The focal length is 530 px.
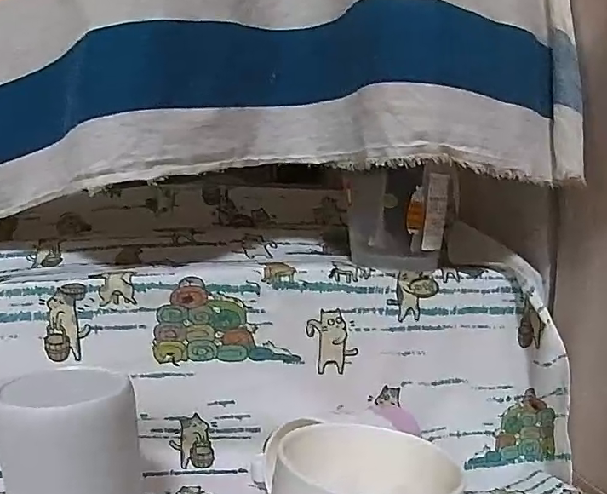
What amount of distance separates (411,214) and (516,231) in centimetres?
14.8

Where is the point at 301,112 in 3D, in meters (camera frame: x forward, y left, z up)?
(0.405, -0.001, 0.107)

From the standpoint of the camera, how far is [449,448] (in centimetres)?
41.3

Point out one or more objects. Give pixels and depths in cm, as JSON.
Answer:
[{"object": "striped cloth", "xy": [88, 22], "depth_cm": 31.7}]

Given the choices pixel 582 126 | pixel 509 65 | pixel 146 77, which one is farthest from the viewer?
pixel 582 126

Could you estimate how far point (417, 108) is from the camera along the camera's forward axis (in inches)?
13.03

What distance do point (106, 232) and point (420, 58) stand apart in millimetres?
327

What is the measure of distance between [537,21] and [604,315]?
0.237m

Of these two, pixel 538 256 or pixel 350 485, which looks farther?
pixel 538 256

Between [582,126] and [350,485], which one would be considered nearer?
[350,485]

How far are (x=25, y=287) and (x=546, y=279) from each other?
0.436 meters

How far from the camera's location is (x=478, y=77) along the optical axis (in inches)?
13.46

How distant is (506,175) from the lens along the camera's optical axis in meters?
0.357

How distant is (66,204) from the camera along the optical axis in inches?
19.33

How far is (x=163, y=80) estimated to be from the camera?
330mm

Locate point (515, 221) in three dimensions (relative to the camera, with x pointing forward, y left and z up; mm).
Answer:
(478, -203, 33)

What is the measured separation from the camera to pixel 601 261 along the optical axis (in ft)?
1.255

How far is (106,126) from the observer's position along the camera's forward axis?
322mm
